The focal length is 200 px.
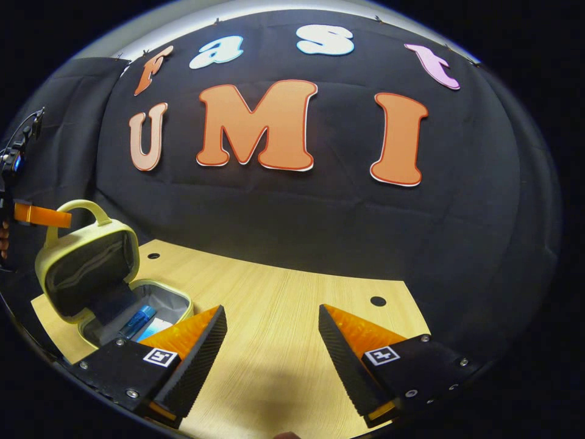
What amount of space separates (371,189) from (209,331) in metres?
0.514

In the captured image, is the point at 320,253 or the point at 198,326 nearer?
the point at 198,326

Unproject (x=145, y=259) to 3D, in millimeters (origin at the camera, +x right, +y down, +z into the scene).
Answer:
(-571, 176, 598)

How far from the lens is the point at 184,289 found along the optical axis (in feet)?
1.594

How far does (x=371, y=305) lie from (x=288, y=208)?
1.353 ft

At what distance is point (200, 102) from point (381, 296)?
3.000 feet

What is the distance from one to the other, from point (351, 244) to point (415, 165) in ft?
1.083

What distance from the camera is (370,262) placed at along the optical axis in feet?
1.948

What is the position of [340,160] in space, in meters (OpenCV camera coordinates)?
(0.128, -0.176, 0.485)

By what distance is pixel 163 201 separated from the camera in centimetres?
64.2

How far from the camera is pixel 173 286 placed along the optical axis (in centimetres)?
48.5

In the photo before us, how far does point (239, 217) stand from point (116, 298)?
464mm

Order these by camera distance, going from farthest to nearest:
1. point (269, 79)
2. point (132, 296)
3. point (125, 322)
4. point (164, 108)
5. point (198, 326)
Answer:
point (164, 108) > point (269, 79) > point (132, 296) > point (125, 322) > point (198, 326)

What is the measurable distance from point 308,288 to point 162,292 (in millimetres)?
427

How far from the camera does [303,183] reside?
0.528 m

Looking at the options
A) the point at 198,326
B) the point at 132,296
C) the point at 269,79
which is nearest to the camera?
the point at 198,326

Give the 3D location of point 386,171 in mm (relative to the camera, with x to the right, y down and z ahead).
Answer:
(255, -148, 471)

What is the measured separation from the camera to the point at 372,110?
1.363ft

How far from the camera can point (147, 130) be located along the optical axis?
541 mm

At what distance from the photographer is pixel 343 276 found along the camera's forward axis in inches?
25.01

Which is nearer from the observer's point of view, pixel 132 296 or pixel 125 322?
pixel 125 322

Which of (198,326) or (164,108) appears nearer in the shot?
(198,326)

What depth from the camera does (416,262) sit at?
55.5 cm
